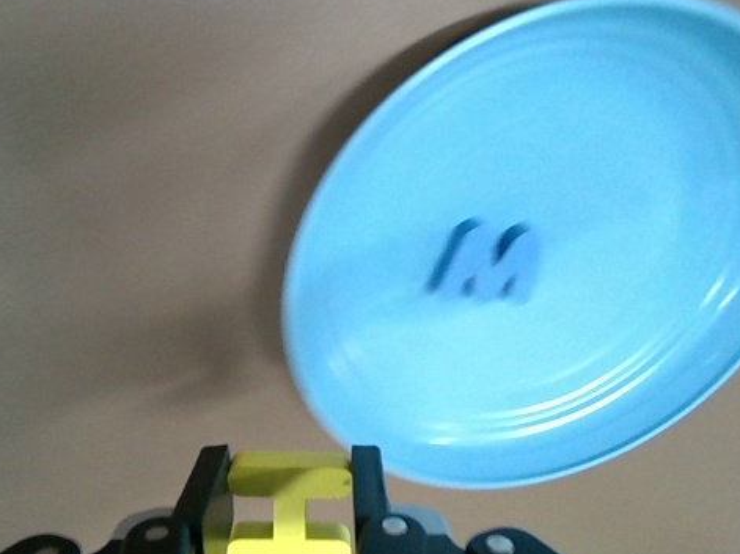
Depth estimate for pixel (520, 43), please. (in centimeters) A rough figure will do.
18 centimeters
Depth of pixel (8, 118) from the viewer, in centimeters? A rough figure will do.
17 centimeters
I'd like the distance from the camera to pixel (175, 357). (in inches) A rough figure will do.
9 inches
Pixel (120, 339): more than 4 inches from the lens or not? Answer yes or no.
yes
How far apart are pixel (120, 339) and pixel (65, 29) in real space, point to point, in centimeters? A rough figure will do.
11 centimeters
